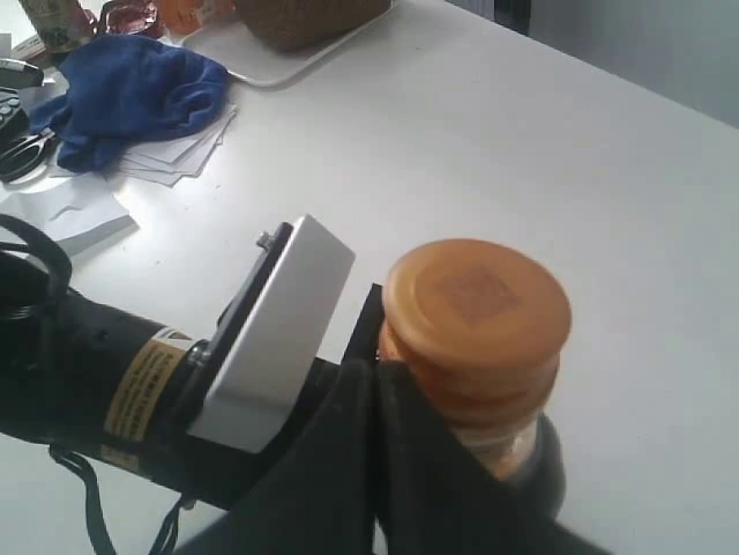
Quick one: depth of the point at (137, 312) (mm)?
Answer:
434 millimetres.
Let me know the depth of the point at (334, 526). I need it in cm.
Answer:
6.3 centimetres.
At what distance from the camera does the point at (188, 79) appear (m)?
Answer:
0.589 metres.
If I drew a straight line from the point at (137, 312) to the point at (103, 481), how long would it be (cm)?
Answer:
12.8 centimetres.
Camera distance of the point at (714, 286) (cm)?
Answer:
40.9 centimetres.
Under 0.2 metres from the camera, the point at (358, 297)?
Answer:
No.
